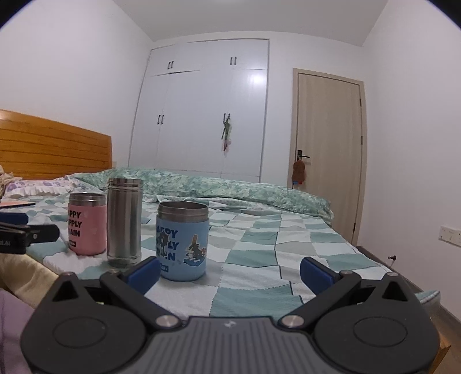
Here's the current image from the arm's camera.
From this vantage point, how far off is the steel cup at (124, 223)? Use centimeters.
About 31.7 centimeters.
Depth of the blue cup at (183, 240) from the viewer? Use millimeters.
About 296 millimeters.
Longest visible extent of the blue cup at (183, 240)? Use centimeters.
About 12.4 centimeters.
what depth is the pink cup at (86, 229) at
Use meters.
About 0.328 meters.
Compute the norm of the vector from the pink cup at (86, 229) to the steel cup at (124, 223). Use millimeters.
About 95 millimeters.
